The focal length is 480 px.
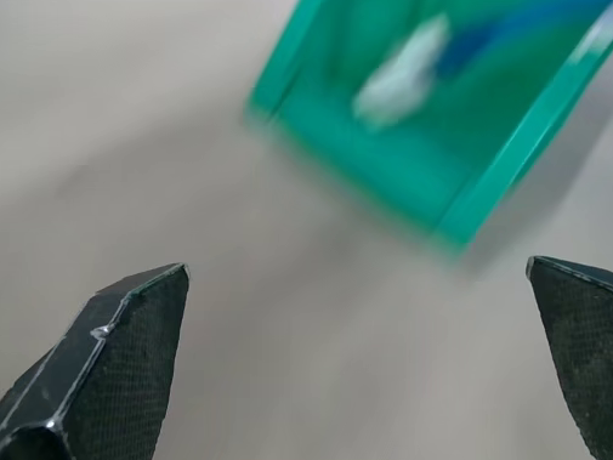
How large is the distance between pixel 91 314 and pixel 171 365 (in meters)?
0.025

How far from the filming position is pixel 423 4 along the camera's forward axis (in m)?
0.272

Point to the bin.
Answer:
(442, 102)

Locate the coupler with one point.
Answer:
(399,75)

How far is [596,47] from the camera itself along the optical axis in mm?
203

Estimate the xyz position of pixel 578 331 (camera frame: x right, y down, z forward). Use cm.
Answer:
(4.7, 1.8, 8.2)

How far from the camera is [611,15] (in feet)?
0.718

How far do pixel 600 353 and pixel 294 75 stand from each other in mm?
177

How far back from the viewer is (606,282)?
0.076 m

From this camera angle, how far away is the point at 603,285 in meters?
0.076

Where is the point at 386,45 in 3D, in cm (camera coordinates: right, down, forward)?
(4.4, -10.2, 26.2)

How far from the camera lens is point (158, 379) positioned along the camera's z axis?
0.273 ft

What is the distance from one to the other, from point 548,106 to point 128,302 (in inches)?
6.72

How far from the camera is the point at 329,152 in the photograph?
224 millimetres

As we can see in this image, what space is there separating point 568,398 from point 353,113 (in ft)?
0.551

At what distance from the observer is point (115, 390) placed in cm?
6.7
